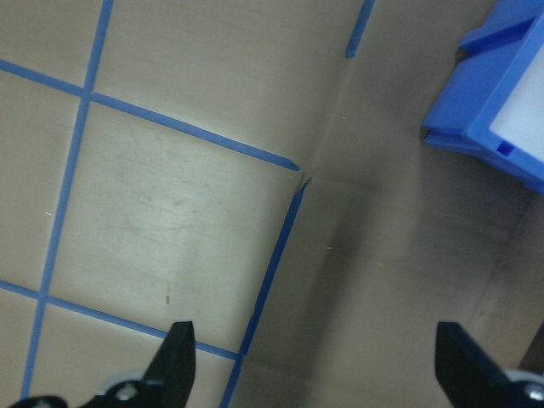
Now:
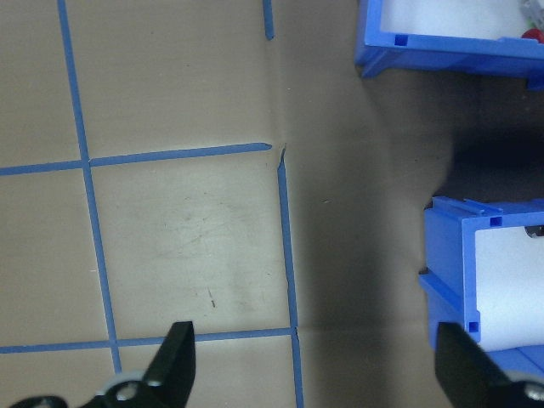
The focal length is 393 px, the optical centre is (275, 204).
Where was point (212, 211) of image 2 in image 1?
[206, 207]
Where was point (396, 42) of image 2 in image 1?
[499, 149]
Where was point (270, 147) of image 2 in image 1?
[297, 169]
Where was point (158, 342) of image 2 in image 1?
[91, 315]
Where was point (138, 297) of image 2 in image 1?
[89, 261]
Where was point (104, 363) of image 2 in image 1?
[24, 313]
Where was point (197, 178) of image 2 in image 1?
[205, 167]
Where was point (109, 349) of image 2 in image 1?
[35, 301]
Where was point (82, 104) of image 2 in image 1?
[109, 27]
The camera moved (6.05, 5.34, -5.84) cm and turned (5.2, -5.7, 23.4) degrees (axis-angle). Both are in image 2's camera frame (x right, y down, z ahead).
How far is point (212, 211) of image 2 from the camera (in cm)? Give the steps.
In image 1: (206, 207)
Lens distortion: small
With the camera's turn undone = (206, 207) rotated by (-5.2, 5.7, -23.4) degrees = (258, 261)
Parallax in y = 261 - 211 = 50 px
Pixels from centre = 261 - 204 = 57 px
Depth = (focal length · move down - pixels from centre · move ahead) / parallax = (393 · 5.34 - 57 · (-5.84)) / 50 = (2098.62 - (-332.88)) / 50 = 2431.5 / 50 = 48.6 cm
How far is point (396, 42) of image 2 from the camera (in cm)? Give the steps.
In image 1: (499, 149)
Lens distortion: small
With the camera's turn undone = (499, 149) rotated by (-5.2, 5.7, -23.4) degrees = (512, 86)
Parallax in x = 512 - 396 = 116 px
Pixels from centre = 512 - 275 = 237 px
Depth = (focal length · move right - pixels from centre · move ahead) / parallax = (393 · 6.05 - 237 · (-5.84)) / 116 = (2377.65 - (-1384.08)) / 116 = 3761.73 / 116 = 32.4 cm
